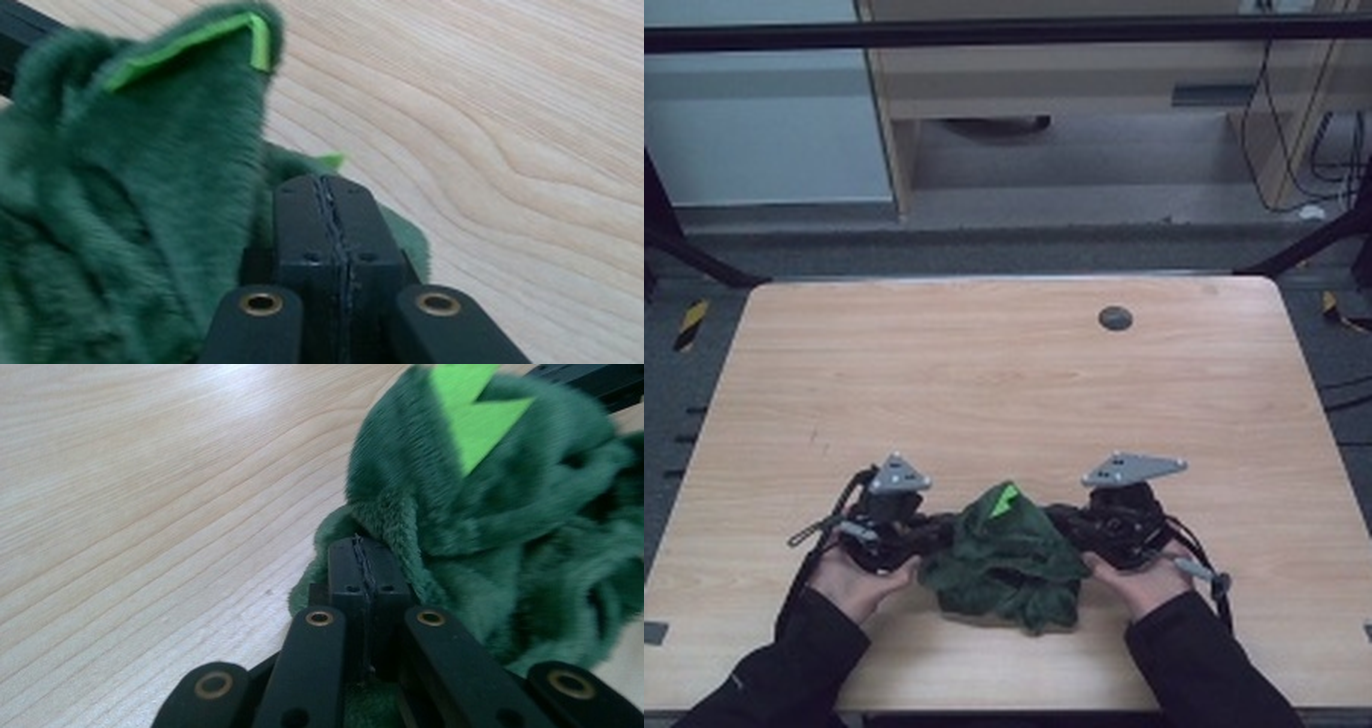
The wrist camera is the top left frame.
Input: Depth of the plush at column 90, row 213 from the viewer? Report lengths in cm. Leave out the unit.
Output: 13.3
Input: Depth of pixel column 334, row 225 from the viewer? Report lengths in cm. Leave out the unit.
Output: 9.4
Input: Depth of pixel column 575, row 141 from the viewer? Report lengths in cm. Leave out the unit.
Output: 18.4
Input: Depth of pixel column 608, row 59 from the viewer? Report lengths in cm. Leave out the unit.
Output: 20.2
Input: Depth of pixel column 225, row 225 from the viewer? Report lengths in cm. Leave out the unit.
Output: 10.4
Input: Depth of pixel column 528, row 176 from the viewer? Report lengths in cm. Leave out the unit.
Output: 17.8
